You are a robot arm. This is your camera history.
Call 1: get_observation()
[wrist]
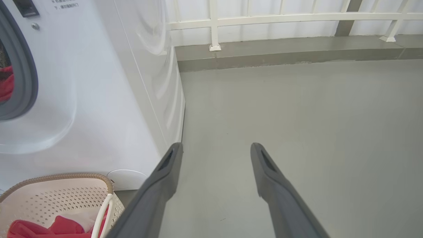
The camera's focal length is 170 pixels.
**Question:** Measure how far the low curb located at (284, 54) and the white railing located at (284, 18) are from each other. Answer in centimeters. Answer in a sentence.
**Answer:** It comes to 21.1 cm.

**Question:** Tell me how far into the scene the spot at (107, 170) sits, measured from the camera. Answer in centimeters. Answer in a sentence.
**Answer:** Its depth is about 40.3 cm.

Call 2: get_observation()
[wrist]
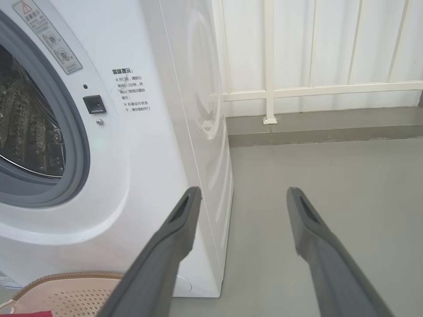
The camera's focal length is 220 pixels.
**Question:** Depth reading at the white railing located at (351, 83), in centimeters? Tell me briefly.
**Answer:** 104.4 cm.

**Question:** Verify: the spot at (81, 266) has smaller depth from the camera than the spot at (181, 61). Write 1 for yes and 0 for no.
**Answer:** 0

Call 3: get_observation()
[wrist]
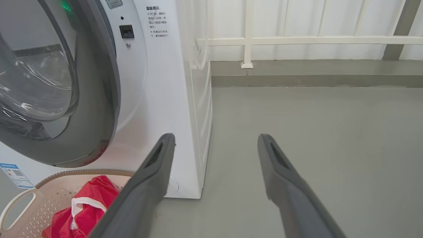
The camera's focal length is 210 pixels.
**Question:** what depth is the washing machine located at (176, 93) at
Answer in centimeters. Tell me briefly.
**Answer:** 39.9 cm.

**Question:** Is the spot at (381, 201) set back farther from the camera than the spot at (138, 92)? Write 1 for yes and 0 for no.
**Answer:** 1

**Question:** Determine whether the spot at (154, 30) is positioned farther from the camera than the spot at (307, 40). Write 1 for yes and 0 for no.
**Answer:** 0

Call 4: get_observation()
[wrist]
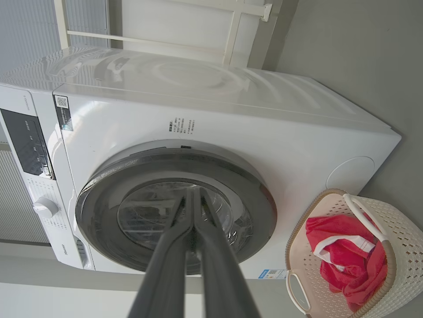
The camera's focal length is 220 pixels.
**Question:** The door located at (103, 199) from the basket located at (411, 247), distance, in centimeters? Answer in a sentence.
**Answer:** It's about 55.5 cm.

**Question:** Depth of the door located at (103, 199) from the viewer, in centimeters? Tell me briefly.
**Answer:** About 41.5 cm from the camera.

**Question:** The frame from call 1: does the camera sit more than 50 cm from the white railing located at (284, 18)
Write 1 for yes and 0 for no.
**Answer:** 1

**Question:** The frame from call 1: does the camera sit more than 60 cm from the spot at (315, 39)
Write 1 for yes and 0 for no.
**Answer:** 1

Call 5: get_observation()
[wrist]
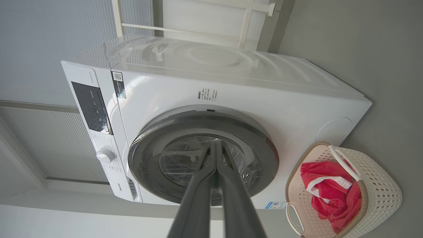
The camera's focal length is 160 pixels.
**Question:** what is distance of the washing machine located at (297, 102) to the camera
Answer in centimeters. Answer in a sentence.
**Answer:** The depth is 41.2 cm.

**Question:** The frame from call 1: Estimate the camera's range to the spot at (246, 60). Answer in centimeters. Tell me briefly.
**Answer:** Depth: 106.3 cm.

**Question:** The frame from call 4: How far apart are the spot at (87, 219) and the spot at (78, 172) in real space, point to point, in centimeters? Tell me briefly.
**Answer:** ~10.1 cm

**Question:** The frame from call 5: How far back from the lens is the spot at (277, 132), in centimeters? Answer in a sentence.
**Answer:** It's about 45.8 cm away.

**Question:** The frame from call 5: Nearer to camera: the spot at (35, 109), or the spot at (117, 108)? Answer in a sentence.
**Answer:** It's the spot at (117, 108).

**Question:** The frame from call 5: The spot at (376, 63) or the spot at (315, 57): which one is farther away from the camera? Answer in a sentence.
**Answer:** The more distant is the spot at (315, 57).

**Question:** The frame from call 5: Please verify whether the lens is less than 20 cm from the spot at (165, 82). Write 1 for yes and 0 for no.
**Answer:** 0

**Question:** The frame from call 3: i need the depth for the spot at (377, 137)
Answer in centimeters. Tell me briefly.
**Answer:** Looks like 79.5 cm.

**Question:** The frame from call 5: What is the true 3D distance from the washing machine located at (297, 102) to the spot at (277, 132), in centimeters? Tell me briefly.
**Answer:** Around 9.6 cm.

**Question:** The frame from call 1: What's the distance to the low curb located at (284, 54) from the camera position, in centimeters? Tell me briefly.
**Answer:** Maybe 104.7 cm.

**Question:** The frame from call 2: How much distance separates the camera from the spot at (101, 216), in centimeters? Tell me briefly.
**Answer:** 39.2 cm.

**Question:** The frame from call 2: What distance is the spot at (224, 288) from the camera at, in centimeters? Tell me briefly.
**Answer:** 50.3 cm or so.

